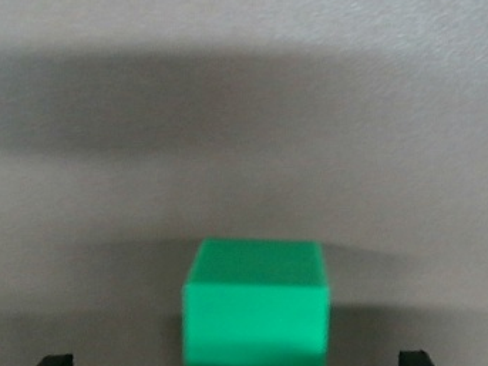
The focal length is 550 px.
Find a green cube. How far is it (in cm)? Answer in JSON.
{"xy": [253, 322], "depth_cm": 13.0}
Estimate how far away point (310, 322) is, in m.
0.130
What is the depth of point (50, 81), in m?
0.156
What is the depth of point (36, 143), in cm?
16.0
